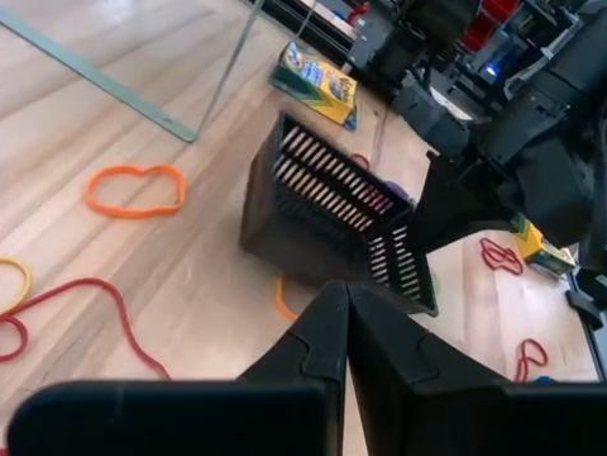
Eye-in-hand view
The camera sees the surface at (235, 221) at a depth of 31.3 centimetres.
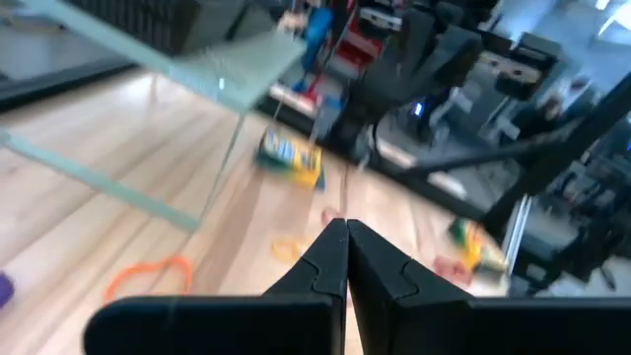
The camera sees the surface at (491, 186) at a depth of 366.0 centimetres.
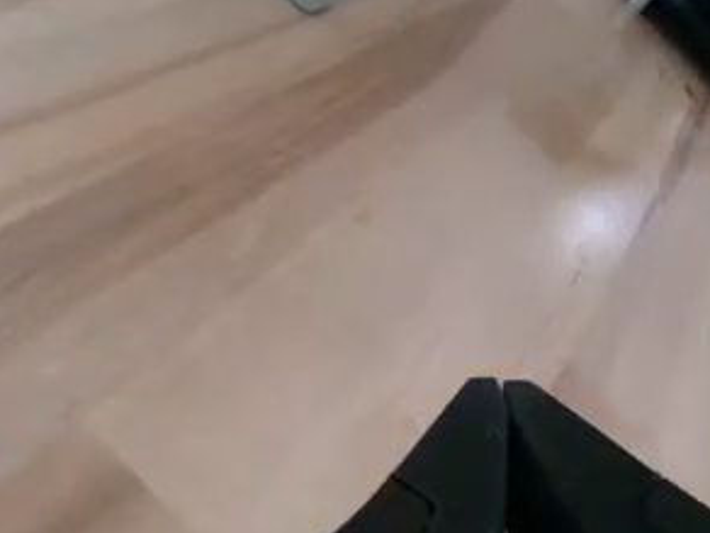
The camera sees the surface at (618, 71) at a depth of 45.8 centimetres.
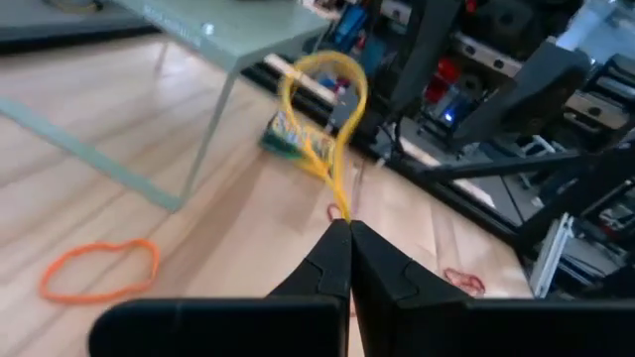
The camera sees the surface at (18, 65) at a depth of 31.1 centimetres.
